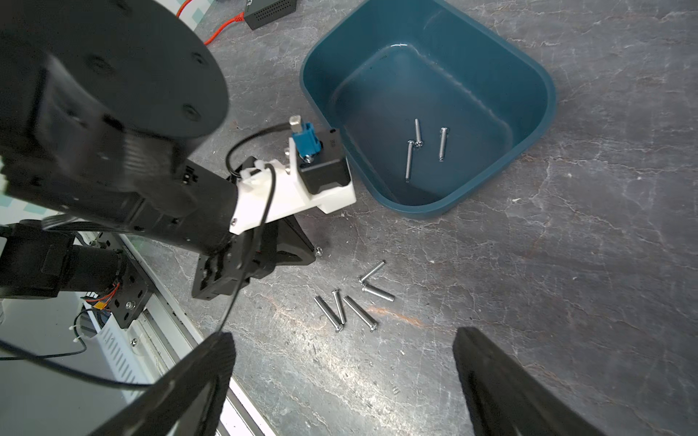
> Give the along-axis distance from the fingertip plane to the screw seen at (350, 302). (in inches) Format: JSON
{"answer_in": 5.1}
